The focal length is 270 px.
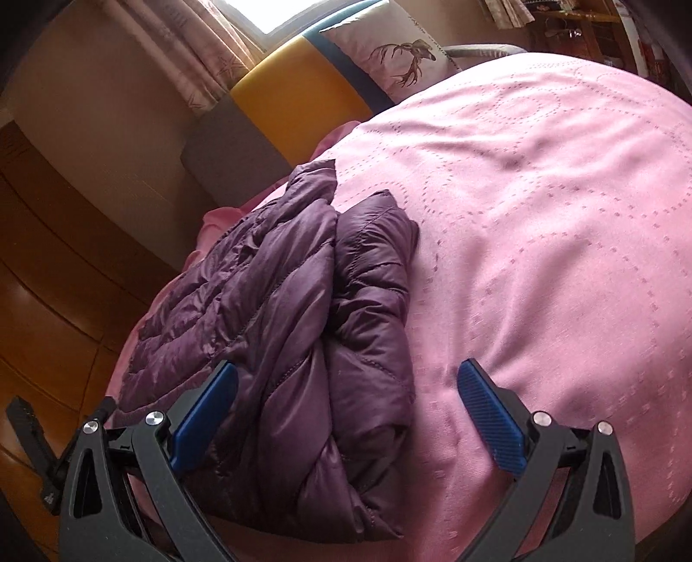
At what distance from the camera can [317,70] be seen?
0.803 m

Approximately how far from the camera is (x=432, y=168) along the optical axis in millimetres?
226

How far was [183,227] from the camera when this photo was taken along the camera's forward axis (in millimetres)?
1485

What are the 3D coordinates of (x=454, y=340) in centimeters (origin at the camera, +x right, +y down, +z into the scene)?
(5.8, 2.5, 13.2)

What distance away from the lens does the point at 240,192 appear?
109.9cm

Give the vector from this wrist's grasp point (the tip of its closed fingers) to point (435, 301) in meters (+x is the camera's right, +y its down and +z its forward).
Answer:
(0.052, -0.032, 0.021)

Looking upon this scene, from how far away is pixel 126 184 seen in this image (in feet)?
3.864

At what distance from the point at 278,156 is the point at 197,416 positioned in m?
1.150

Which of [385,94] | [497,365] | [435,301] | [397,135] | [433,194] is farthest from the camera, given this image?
[385,94]

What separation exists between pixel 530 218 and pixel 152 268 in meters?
2.056

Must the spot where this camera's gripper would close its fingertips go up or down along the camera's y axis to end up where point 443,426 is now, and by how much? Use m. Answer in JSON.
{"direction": "down", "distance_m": 0.023}

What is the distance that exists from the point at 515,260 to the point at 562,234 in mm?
43

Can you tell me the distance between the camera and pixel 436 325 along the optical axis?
14.2 cm

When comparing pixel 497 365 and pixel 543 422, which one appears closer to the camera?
pixel 543 422

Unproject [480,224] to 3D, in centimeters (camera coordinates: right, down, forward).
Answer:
(9.5, -4.8, 16.5)

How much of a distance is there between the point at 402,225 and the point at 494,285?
6.9 cm

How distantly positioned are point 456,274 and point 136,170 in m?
1.822

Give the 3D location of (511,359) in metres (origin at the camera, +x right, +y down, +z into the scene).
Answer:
(0.081, 0.032, 0.109)

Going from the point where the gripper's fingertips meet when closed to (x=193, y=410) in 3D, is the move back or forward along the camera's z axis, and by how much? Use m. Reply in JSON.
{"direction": "back", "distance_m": 0.053}

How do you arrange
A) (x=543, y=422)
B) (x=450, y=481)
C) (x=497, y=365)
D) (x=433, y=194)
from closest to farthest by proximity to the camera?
(x=543, y=422), (x=450, y=481), (x=497, y=365), (x=433, y=194)

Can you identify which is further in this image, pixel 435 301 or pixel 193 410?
pixel 435 301

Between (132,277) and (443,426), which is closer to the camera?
(443,426)

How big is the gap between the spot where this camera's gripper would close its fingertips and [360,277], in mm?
46

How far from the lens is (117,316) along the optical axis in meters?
1.183

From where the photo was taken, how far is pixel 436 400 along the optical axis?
11.5 centimetres

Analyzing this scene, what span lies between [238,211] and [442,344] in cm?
114.1

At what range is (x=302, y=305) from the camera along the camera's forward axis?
127 mm
